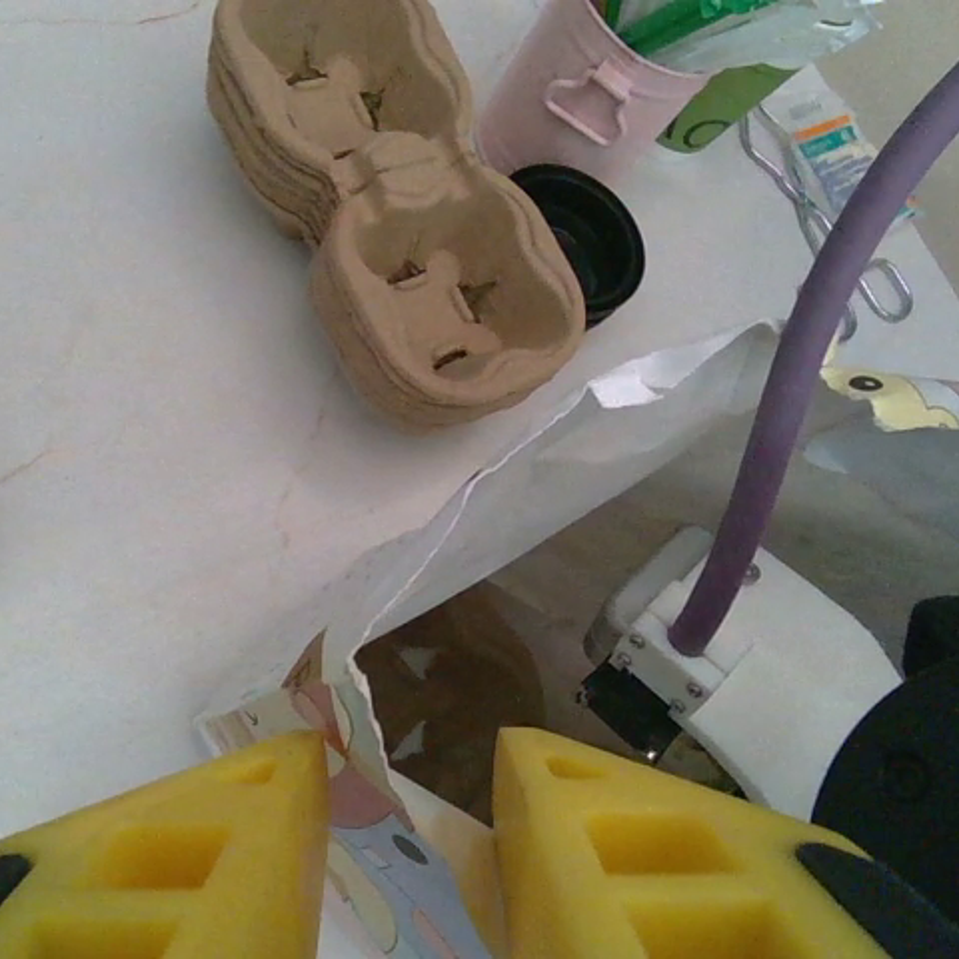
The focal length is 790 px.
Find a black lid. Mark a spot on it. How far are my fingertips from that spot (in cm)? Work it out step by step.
Where the fingertips would meet: at (409, 770), depth ≈ 9.4 cm
Black lid: at (598, 230), depth ≈ 43.3 cm
Forward = object depth − fingertip depth = 43.3 − 9.4 = 33.9 cm
Right of the fingertips ≈ 11.0 cm
Down from the fingertips ≈ -17.2 cm
Distance = √(forward² + right² + down²) = √(33.9² + 11.0² + (-17.2)²) = 39.6 cm
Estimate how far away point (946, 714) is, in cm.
9.4
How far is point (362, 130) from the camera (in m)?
0.381
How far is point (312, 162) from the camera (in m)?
0.322
